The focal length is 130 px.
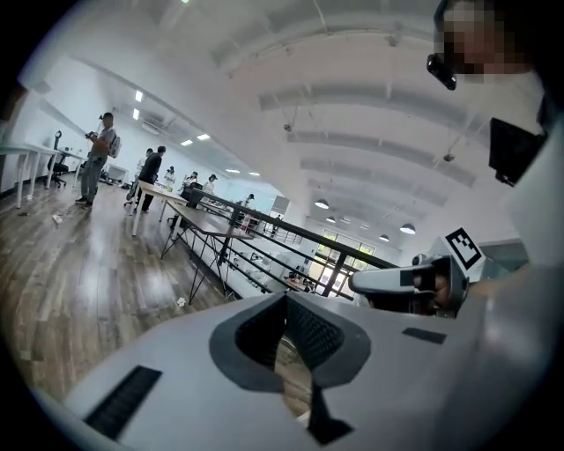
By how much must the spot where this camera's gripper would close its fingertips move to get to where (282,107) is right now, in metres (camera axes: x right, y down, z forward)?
(0.011, -2.864, 2.397)

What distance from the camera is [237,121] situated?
2.531 metres

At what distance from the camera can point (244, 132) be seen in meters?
2.816

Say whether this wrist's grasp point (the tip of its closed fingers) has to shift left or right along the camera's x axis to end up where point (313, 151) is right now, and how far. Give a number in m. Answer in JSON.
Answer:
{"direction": "right", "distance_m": 1.111}

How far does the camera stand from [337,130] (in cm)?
293.4

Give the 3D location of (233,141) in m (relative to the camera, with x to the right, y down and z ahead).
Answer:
(-1.132, -1.978, 2.689)

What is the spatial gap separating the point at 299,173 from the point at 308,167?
2.155ft

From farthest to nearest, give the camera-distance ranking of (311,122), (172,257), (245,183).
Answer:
(245,183), (311,122), (172,257)

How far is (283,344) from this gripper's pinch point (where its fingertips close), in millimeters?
1297

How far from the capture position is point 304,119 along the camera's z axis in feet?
9.658

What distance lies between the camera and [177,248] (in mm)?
1793

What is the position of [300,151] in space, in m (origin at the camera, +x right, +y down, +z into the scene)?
(0.724, -2.815, 4.564)

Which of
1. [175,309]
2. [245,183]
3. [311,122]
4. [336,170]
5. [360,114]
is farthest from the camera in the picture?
[245,183]

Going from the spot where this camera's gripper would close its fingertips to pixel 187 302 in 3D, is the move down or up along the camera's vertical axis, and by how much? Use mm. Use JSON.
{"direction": "down", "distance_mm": 649}

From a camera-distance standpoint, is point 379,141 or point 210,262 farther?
point 379,141

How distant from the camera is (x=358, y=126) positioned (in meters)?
2.477

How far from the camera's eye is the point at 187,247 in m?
1.988

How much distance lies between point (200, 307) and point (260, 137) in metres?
3.957

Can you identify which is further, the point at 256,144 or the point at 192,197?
the point at 256,144

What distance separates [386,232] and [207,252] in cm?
713.7

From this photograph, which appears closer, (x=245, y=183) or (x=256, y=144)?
(x=256, y=144)

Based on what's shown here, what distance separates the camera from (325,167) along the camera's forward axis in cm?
483.2

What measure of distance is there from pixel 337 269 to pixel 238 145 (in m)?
3.311

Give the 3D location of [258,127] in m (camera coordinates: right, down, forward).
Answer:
(-0.618, -2.664, 3.066)

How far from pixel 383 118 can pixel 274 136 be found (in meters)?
3.005

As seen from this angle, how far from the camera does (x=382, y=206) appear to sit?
5049 mm

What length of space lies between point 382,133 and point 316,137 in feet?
6.014
